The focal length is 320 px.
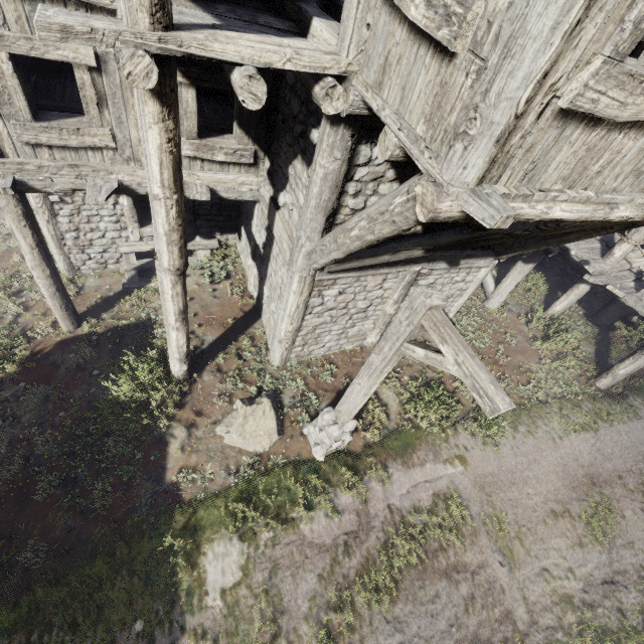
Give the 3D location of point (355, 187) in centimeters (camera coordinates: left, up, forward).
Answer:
(-52, 206, 493)

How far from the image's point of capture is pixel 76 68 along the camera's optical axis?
4746 millimetres

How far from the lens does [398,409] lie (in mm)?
7934

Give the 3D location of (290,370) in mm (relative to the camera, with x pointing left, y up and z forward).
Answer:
(806, -1241, 8188)

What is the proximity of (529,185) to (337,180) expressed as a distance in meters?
2.46

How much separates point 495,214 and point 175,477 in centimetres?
697

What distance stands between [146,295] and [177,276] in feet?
16.5

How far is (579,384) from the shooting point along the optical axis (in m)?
9.30

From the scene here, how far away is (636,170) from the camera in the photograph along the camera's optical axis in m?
3.27

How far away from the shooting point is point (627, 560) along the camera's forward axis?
6555mm

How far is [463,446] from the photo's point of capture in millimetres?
7469

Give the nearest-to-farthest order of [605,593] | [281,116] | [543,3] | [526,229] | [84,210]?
[543,3] < [526,229] < [281,116] < [605,593] < [84,210]

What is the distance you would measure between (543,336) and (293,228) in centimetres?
920

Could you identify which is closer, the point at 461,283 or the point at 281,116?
the point at 281,116

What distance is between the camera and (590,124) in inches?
105

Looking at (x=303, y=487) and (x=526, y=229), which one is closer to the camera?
(x=526, y=229)

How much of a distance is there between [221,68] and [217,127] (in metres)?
2.80

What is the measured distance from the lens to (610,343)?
35.2ft

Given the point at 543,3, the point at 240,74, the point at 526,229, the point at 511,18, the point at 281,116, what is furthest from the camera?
the point at 281,116

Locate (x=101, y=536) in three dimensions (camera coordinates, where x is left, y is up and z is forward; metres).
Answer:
(4.00, -3.89, 5.83)

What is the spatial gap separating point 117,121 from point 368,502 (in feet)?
27.1

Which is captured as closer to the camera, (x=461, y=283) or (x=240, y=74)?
(x=240, y=74)

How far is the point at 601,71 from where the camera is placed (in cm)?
221
